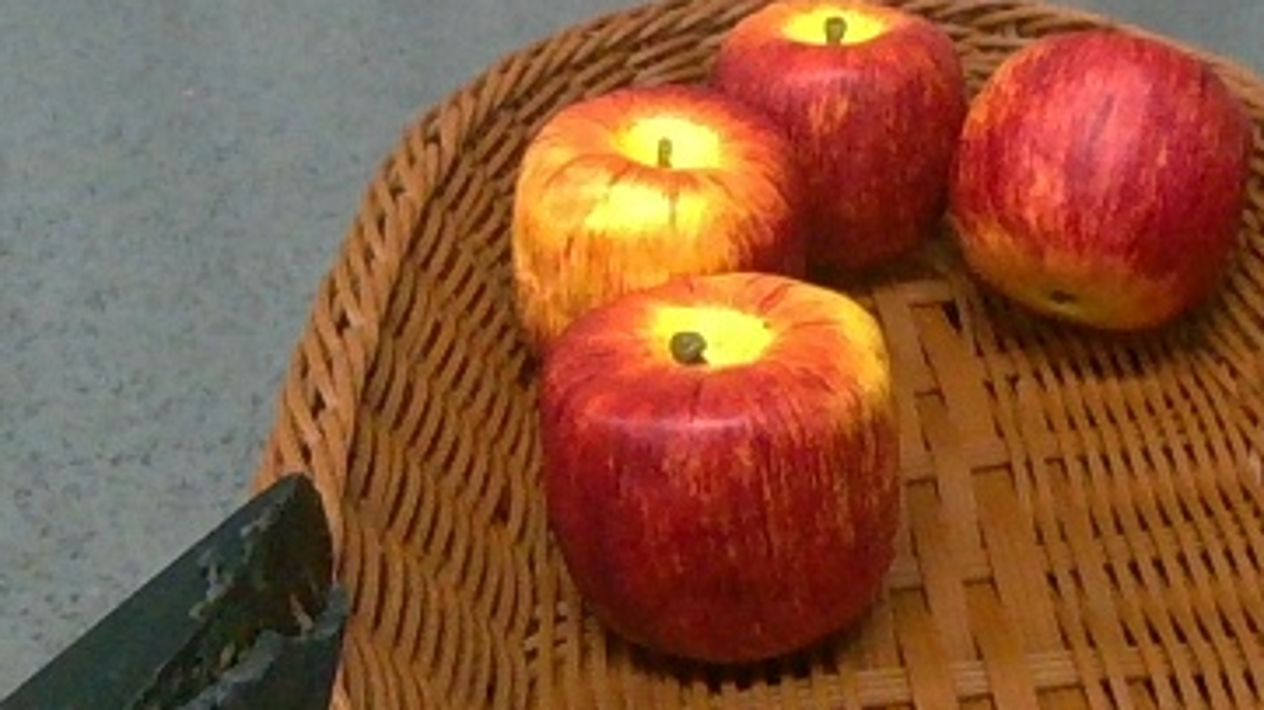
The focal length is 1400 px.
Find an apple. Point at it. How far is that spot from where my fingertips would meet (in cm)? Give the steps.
Where the fingertips would meet: pixel (888, 497), depth: about 10.2 cm
Apple: pixel (716, 407), depth: about 23.6 cm
Ahead = object depth - fingertip depth = 23.6 - 10.2 = 13.4 cm
Right of the fingertips: about -1.7 cm
Down from the fingertips: about 1.3 cm
Distance = sqrt(ahead^2 + right^2 + down^2) = sqrt(13.4^2 + (-1.7)^2 + 1.3^2) = 13.6 cm
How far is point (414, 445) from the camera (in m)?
0.270
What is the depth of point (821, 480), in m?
0.237
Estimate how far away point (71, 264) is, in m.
0.400
